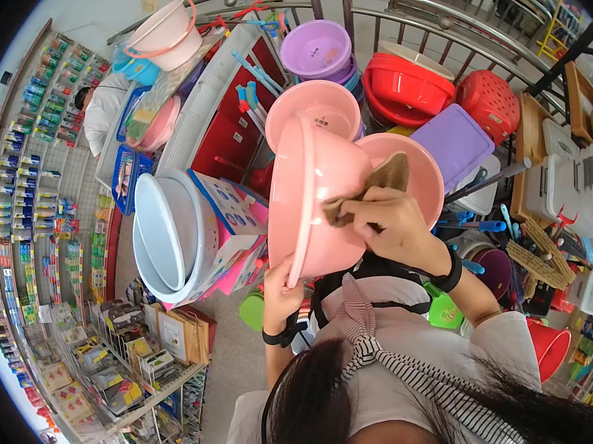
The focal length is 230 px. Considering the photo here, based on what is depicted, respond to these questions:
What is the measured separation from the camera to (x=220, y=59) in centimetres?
80.1

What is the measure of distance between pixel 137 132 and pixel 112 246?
1.723m

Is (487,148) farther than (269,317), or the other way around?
(487,148)

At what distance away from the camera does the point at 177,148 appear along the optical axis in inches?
33.28

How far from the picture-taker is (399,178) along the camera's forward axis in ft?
1.133

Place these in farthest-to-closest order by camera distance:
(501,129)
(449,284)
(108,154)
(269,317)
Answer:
(108,154) → (501,129) → (269,317) → (449,284)

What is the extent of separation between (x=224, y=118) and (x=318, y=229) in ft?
3.260

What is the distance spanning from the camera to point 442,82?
59.6 cm

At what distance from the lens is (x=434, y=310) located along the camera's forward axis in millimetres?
1006

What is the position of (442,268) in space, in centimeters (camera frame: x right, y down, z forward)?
(18.2, 5.9, 23.7)

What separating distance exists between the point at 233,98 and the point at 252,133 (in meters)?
0.313

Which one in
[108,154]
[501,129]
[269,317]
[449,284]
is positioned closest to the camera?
[449,284]

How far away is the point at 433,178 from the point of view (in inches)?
23.41

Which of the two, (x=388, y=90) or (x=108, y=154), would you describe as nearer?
(x=388, y=90)

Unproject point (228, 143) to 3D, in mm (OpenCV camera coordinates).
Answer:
(-379, -429, 1161)

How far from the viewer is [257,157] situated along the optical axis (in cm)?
148.1

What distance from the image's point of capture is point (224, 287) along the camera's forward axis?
0.977 m

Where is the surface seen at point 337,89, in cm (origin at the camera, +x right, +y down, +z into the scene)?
(13.3, -45.3, 67.0)

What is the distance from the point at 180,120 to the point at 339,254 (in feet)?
2.879

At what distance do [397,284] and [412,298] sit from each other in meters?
0.046

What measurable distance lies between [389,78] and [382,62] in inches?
2.87

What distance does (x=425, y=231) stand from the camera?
9.37 inches
